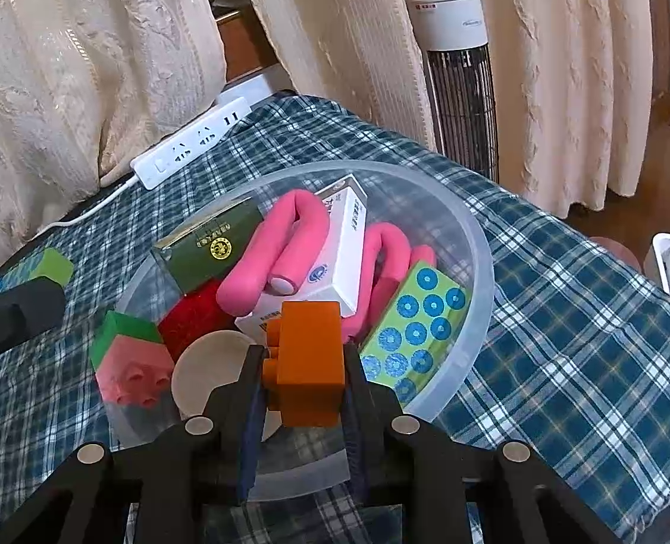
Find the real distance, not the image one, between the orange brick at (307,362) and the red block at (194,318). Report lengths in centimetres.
12.2 centimetres

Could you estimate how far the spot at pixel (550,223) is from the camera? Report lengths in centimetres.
19.7 centimetres

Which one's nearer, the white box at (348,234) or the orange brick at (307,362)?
the orange brick

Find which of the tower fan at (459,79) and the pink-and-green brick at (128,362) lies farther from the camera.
the tower fan

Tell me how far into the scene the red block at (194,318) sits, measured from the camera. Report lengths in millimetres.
199 millimetres

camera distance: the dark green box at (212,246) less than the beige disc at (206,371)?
no

